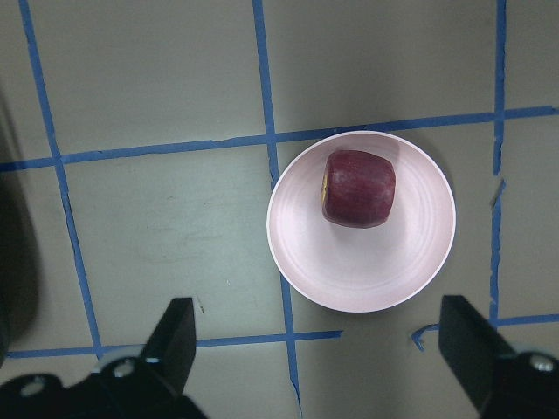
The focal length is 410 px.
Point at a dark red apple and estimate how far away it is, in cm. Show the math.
Location: (358, 187)
Edges: (352, 227), (364, 151)
Apparent size = sqrt((364 - 352)^2 + (227 - 151)^2) = 77 px
Real size: about 7.3 cm
Distance = focal length * real size / apparent size = 410 * 7.3 / 77 = 38.9 cm
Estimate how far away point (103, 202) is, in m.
0.46
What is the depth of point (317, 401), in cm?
51.1
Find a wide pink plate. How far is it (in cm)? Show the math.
Location: (358, 271)
Edges: (266, 221), (456, 221)
Apparent size = 456 - 266 = 190 px
Real size: about 19.8 cm
Distance = focal length * real size / apparent size = 410 * 19.8 / 190 = 42.7 cm
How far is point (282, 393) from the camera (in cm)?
51.0
